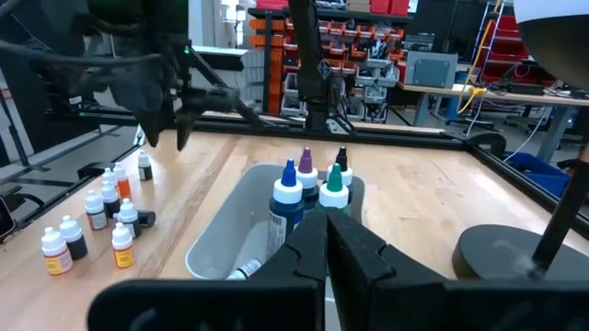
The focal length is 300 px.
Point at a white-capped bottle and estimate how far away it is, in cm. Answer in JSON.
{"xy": [95, 205], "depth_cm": 34.2}
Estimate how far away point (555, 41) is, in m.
0.22
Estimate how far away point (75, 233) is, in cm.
29.9
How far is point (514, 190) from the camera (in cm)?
53.0
